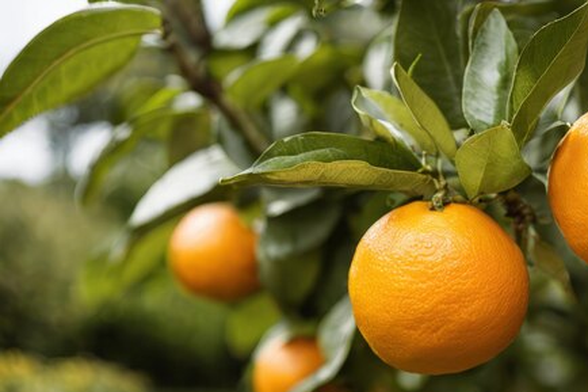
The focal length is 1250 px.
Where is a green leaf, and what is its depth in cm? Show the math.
Location: (336, 166)
Endpoints: (225, 179), (434, 179)
Size in the image = 434 - 225 = 209 px
Physical size ≈ 8.5 cm
Depth = focal length × physical size / size in the image = 1250 × 8.5 / 209 = 50.8 cm
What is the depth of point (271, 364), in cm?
75.3
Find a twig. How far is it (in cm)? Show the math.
Location: (212, 86)
Endpoints: (163, 22), (262, 151)
Size in the image = √((262 - 163)² + (151 - 22)²) = 163 px
Physical size ≈ 9.4 cm
Depth = focal length × physical size / size in the image = 1250 × 9.4 / 163 = 72.1 cm
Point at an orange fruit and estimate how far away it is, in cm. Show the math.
Location: (438, 288)
Endpoints: (348, 277), (527, 299)
Size in the image = √((527 - 348)² + (299 - 277)²) = 180 px
Physical size ≈ 7.3 cm
Depth = focal length × physical size / size in the image = 1250 × 7.3 / 180 = 50.7 cm
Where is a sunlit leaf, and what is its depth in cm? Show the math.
Location: (489, 75)
Endpoints: (478, 132), (499, 12)
Size in the image = √((499 - 478)² + (132 - 12)²) = 122 px
Physical size ≈ 5.4 cm
Depth = focal length × physical size / size in the image = 1250 × 5.4 / 122 = 55.3 cm
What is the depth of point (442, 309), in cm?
50.0
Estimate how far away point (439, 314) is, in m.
0.500
